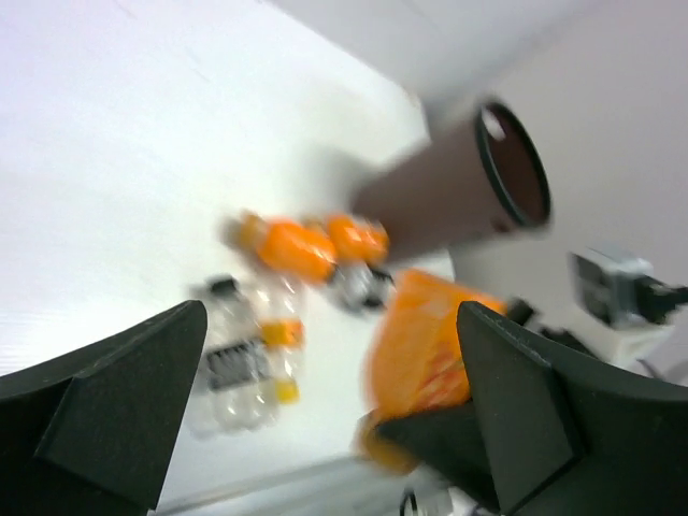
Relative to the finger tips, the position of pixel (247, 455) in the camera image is lower.
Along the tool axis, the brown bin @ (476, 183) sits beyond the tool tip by 31.5 centimeters.
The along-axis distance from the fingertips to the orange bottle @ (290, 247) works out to 24.0 centimeters.
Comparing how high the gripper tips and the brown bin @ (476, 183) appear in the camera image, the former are lower.
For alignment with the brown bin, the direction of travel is right.
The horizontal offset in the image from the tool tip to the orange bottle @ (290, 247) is 5.9 centimeters to the left.
